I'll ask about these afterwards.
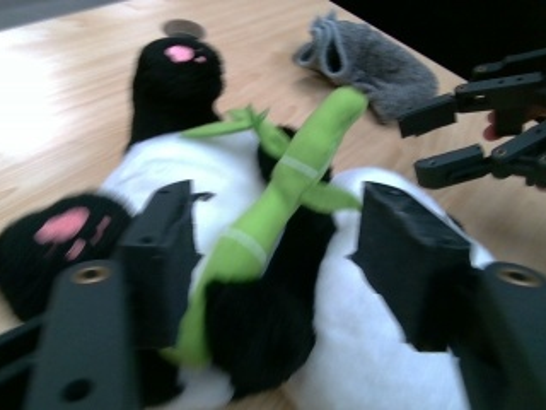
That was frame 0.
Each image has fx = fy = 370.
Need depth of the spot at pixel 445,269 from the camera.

7.4 cm

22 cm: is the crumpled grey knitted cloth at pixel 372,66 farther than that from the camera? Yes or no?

yes

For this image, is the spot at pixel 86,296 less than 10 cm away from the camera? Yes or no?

yes

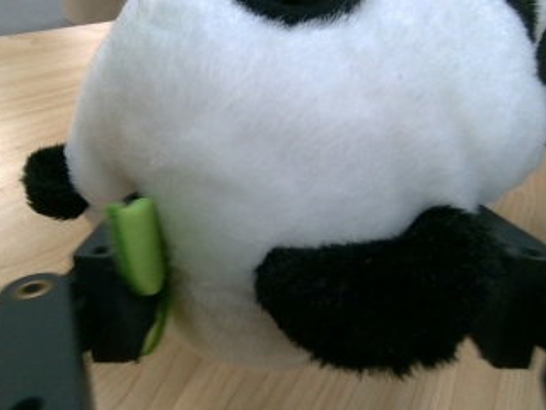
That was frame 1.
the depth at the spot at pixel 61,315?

6.0 cm

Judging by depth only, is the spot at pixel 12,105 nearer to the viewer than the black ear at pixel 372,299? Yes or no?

no

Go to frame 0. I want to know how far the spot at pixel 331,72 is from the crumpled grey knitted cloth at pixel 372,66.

5.3 cm

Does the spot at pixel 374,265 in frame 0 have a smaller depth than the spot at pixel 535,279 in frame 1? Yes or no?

no

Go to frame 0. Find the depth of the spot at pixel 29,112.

28.4 cm

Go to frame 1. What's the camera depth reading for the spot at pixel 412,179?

7.7 cm

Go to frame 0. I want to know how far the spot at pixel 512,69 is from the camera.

27.2 cm

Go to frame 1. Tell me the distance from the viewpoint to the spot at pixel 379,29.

7.1 cm

